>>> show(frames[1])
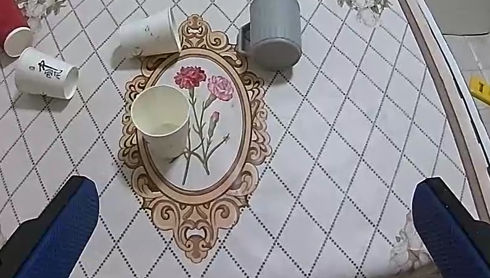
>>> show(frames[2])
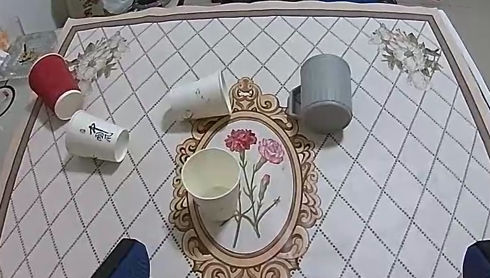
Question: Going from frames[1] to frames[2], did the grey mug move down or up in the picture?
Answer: down

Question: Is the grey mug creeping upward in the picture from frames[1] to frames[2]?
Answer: no

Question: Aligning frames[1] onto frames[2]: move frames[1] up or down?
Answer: down

